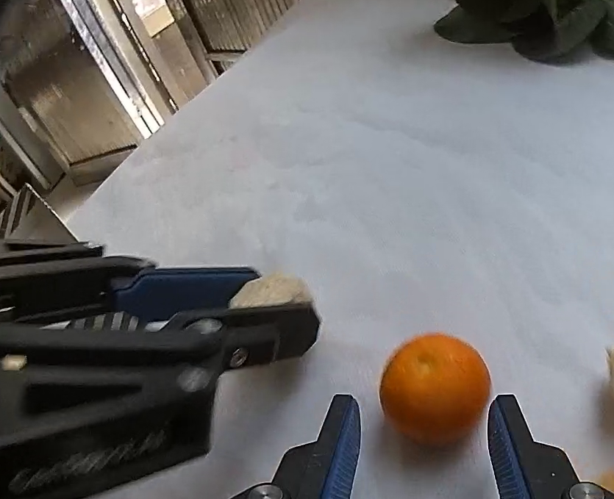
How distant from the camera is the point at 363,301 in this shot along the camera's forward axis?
17.5 cm

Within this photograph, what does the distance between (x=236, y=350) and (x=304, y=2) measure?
446mm

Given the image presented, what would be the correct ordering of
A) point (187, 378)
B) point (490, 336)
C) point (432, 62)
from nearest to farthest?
point (187, 378)
point (490, 336)
point (432, 62)

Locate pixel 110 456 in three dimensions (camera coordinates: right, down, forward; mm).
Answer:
(-39, 37, 74)

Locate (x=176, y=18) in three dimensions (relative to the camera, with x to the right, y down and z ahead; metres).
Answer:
(-0.376, -0.606, 1.058)

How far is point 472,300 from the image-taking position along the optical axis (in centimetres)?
15.6

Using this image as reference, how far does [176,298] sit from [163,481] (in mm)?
75

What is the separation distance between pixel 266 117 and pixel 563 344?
235mm

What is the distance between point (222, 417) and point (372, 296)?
0.250 ft

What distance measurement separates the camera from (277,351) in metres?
0.139

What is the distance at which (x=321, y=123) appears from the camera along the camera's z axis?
10.51 inches

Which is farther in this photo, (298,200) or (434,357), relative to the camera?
(298,200)

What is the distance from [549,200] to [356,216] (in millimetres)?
86

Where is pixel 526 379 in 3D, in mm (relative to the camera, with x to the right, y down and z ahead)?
(70, 42, 130)

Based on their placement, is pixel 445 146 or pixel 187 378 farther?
pixel 445 146

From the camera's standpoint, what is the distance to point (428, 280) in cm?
17.0

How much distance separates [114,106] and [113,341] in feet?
6.535

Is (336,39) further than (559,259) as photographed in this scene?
Yes

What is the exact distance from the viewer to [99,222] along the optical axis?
304mm

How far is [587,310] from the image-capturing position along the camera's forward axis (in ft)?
0.442

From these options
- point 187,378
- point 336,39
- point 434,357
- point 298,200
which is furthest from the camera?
point 336,39

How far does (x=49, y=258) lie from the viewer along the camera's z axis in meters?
0.144

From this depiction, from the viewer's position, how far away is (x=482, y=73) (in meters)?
0.245
